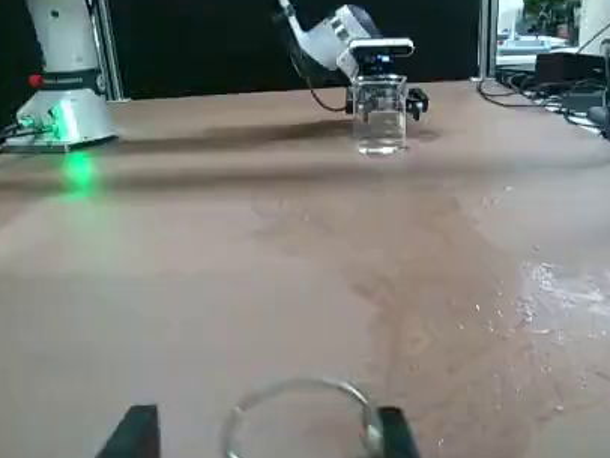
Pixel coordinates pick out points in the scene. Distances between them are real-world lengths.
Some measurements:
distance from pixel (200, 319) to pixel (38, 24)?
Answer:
877 mm
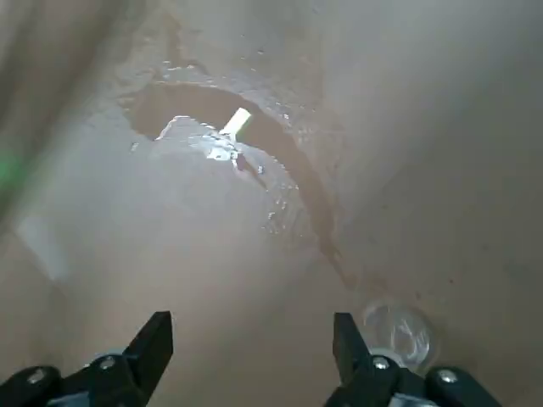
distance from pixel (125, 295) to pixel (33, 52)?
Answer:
566 mm
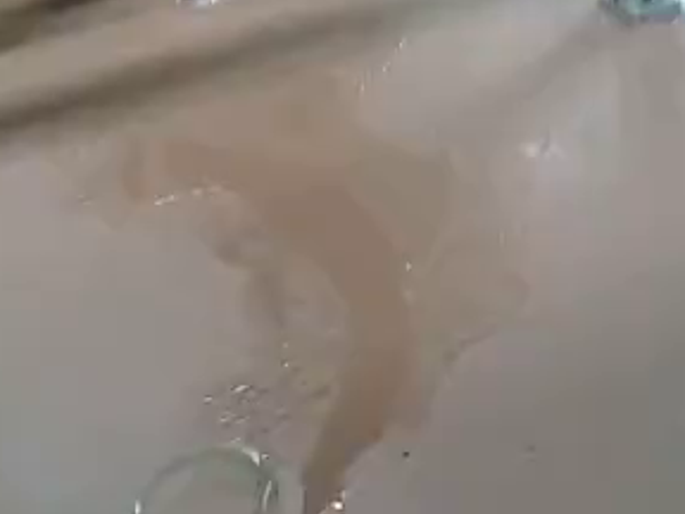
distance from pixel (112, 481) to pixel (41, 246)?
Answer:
280 mm
